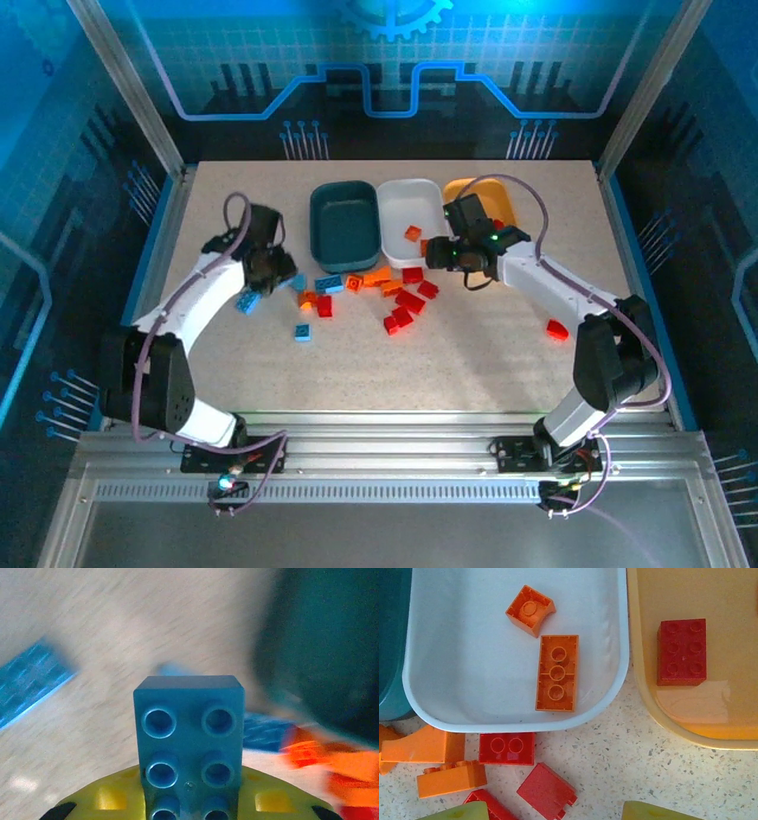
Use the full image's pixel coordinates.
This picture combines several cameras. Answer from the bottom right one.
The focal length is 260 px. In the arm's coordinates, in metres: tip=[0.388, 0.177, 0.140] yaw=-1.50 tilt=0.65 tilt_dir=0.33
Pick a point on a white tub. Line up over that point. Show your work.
White tub: at (472, 684)
Where the gripper would land: (582, 783)
Gap right in the picture: about -0.102 m
Gap up in the picture: about 0.092 m
Picture right, in the arm's axes = (cos(yaw), sin(yaw)) = (cos(-1.50), sin(-1.50)) = (0.071, -0.997)
Picture up, in the arm's axes = (-sin(yaw), cos(yaw)) = (0.997, 0.071)
Move = gap right * picture right + gap up * picture up = -0.102 * (0.071, -0.997) + 0.092 * (0.997, 0.071) = (0.084, 0.108) m
New position = tip + move = (0.388, 0.177) + (0.084, 0.108) = (0.472, 0.285) m
Distance to move = sqrt(0.084^2 + 0.108^2) = 0.137 m
Lined up before the move (within 0.02 m)? 0.137 >= 0.02, so no
